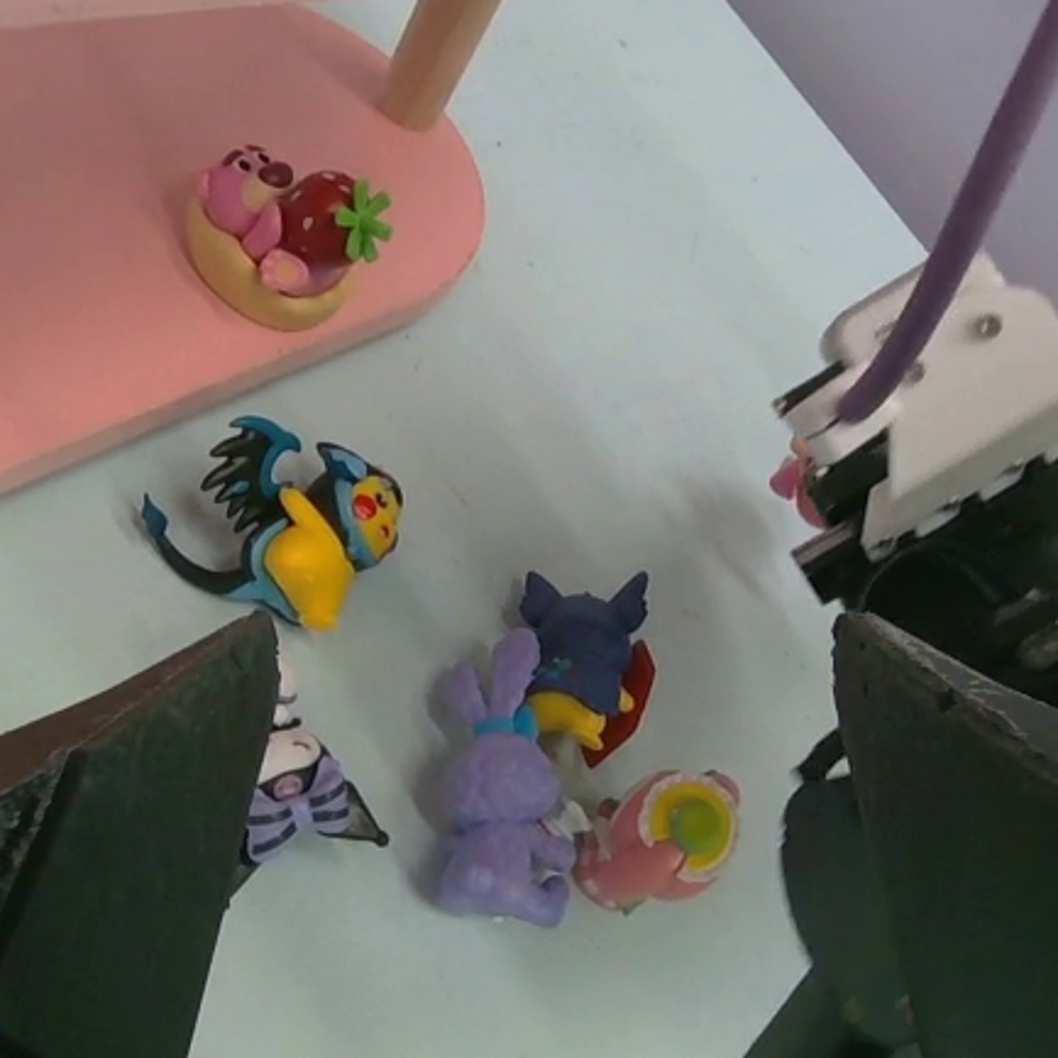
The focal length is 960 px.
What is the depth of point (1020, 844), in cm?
8.9
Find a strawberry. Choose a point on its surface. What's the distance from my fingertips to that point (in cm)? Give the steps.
Where the fingertips would meet: at (548, 637), depth ~ 14.9 cm
Strawberry: at (333, 228), depth ~ 30.8 cm
Forward = object depth - fingertip depth = 30.8 - 14.9 = 15.9 cm
Right of the fingertips ~ -7.2 cm
Down from the fingertips ~ -11.3 cm
Total distance = sqrt(forward**2 + right**2 + down**2) = sqrt(15.9**2 + (-7.2)**2 + (-11.3)**2) = 20.8 cm
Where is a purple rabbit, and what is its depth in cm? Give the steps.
Pixel: (507, 868)
Opposite edges: (504, 914), (511, 630)
Size in pixels = sqrt((511 - 504)**2 + (914 - 630)**2) = 284 px
Real size ~ 9.1 cm
Depth = focal length * real size / size in pixels = 960 * 9.1 / 284 = 30.8 cm
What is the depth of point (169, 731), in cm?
11.1
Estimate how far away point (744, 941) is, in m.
0.35
